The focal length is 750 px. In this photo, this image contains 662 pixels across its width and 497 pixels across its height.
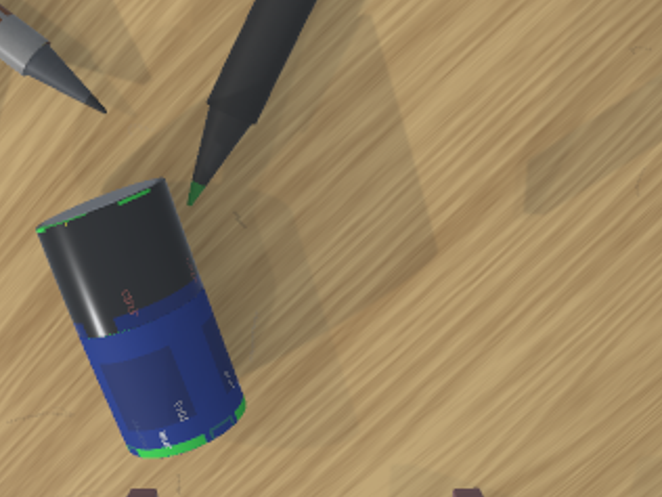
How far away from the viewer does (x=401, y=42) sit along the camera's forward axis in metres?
0.182

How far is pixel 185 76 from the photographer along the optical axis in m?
0.181

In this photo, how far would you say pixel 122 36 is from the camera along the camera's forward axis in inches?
6.99

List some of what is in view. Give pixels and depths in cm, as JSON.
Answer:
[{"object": "battery", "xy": [145, 319], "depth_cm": 16.2}]

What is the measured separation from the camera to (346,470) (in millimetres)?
209
